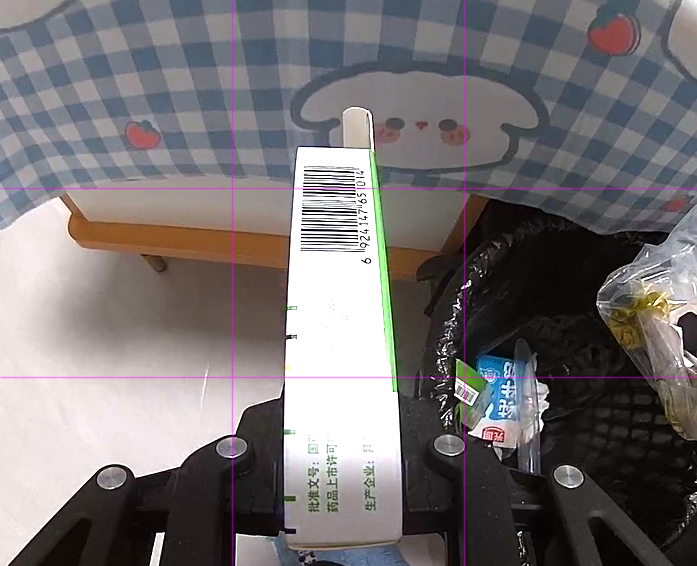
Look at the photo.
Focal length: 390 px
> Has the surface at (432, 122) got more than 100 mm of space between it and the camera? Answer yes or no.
yes
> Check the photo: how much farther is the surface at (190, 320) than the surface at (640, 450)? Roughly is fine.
about 220 mm
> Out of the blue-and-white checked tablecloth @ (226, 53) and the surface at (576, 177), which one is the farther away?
the surface at (576, 177)
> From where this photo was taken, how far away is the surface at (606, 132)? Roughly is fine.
about 165 mm
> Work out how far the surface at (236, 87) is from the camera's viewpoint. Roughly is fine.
about 169 mm
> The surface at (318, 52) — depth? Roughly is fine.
about 150 mm
